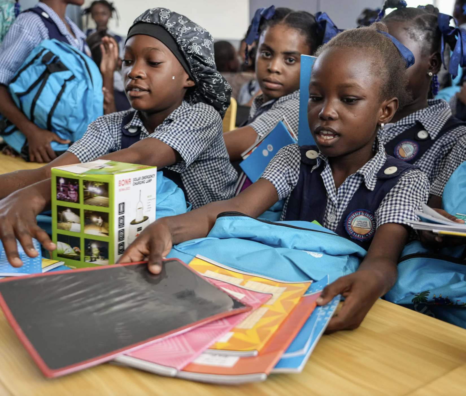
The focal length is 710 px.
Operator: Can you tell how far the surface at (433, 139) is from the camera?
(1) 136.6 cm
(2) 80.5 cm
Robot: 1
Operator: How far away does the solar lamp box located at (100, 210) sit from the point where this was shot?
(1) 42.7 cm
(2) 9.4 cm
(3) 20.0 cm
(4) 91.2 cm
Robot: 4
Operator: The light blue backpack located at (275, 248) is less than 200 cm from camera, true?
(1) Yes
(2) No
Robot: 1
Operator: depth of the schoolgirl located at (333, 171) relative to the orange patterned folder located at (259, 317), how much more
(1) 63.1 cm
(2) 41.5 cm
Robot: 2
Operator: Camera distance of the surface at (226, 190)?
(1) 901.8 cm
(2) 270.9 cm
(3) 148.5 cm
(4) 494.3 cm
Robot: 3
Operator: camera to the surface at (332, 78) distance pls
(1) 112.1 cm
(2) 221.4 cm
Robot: 1
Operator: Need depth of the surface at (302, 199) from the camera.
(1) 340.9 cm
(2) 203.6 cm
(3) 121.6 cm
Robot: 3
